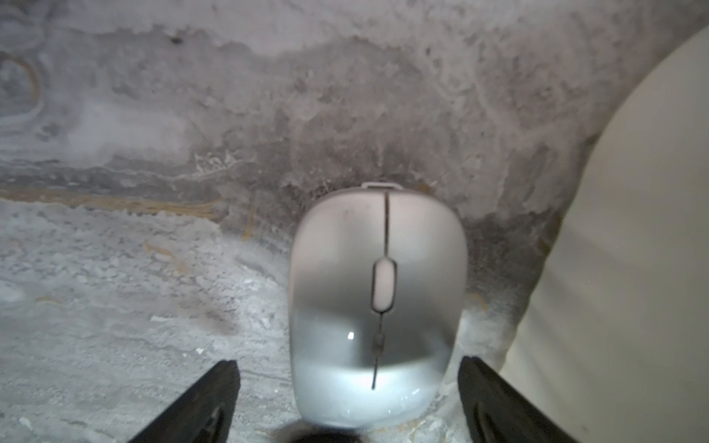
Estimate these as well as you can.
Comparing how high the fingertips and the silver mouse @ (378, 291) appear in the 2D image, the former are lower.
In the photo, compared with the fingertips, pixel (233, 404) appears lower.
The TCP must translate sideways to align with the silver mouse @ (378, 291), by 0.9 cm right.
